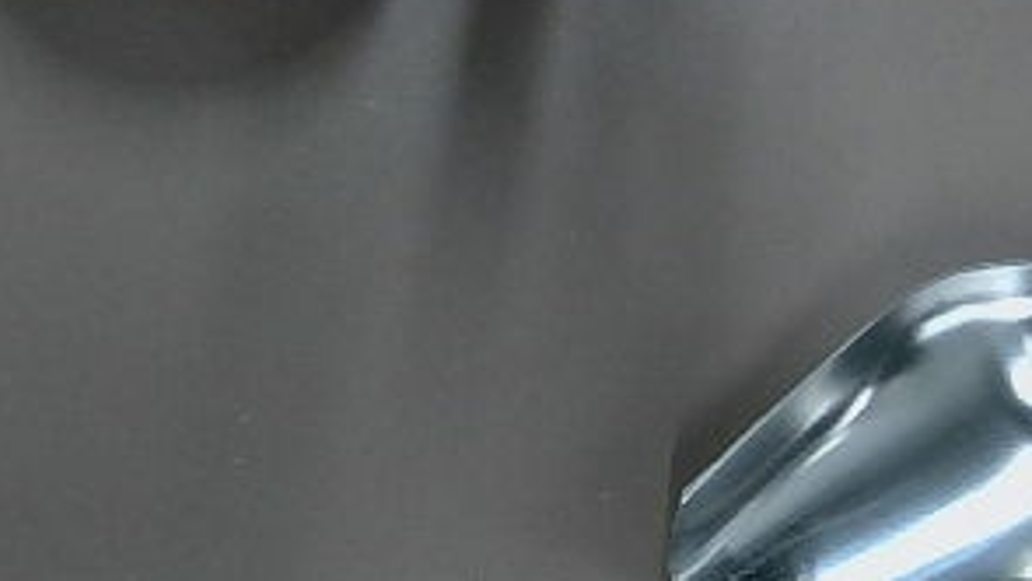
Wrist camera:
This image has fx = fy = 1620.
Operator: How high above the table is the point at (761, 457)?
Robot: 2.2 centimetres
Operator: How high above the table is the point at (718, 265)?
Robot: 0.0 centimetres
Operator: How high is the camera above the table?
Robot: 46.8 centimetres
